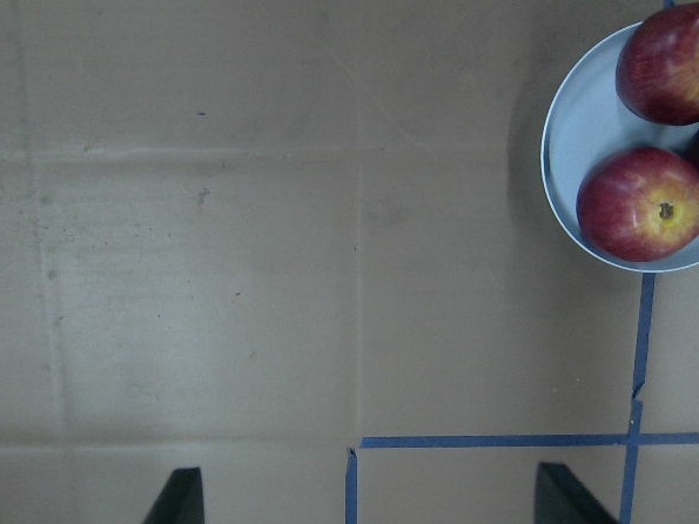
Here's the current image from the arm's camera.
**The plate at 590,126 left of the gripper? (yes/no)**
No

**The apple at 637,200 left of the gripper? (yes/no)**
No

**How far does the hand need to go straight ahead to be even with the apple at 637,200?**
Estimated 20.8 centimeters.

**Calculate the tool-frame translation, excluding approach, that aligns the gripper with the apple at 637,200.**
It's 19.0 centimeters to the right and 9.1 centimeters up in the gripper's frame.

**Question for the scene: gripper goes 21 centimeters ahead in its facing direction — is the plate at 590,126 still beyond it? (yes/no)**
Yes

